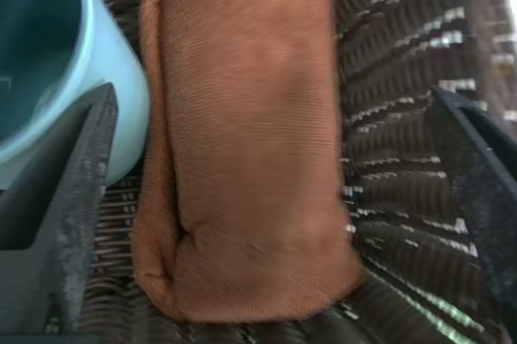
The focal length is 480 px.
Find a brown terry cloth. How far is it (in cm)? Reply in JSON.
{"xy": [245, 255], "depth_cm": 19.2}
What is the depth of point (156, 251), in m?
0.199
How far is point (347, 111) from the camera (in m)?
0.221
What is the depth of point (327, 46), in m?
0.218
